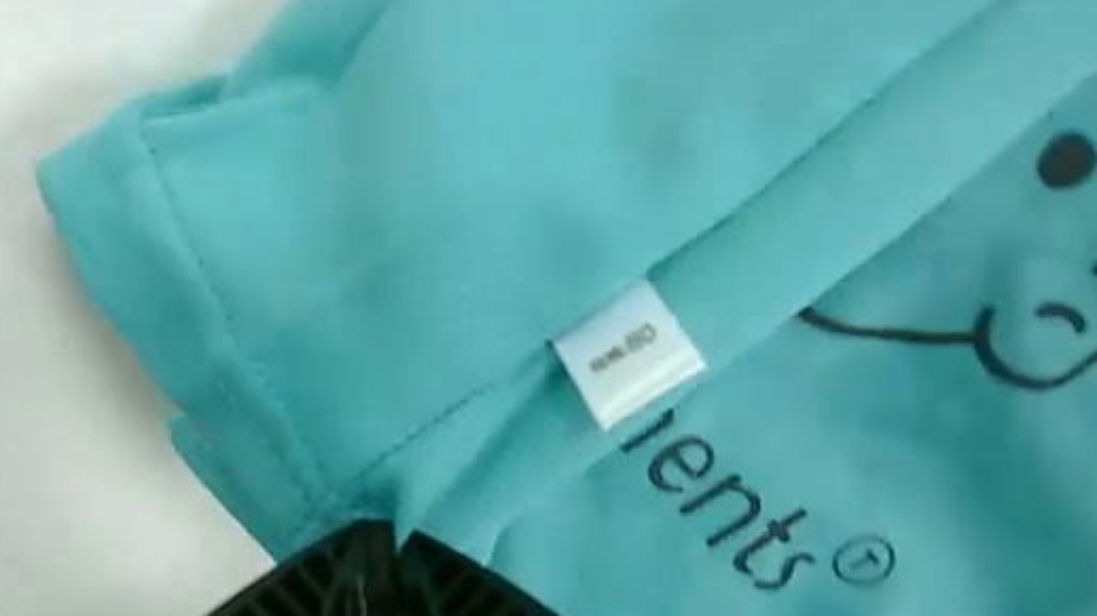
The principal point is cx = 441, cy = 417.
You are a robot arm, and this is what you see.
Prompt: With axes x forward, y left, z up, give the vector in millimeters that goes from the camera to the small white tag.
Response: (153, -29, 10)

